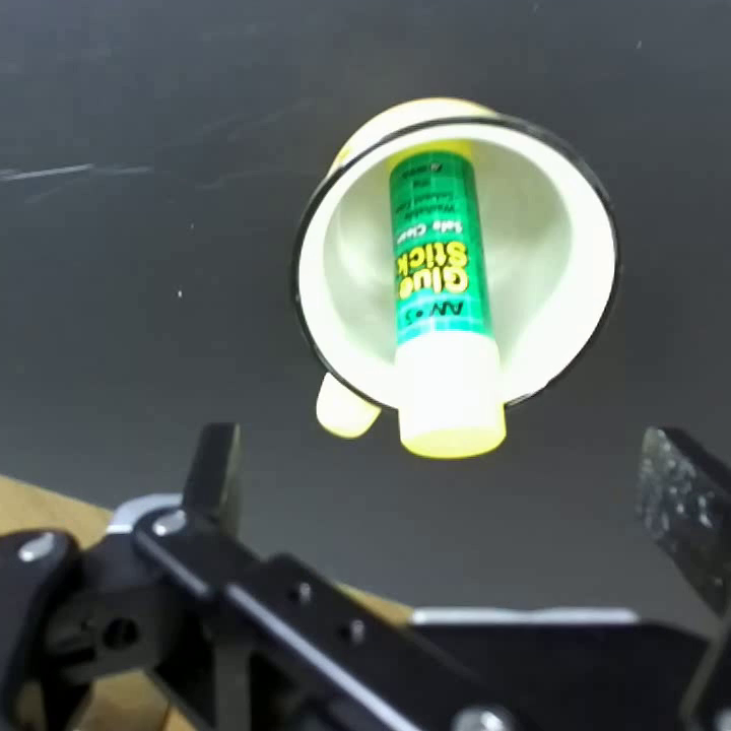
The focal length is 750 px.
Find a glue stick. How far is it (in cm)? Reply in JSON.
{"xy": [447, 351], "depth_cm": 21.8}
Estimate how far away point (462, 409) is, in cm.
21.3
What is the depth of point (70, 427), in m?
0.357
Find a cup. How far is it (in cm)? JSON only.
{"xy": [465, 125], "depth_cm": 19.9}
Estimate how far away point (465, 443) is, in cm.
22.0
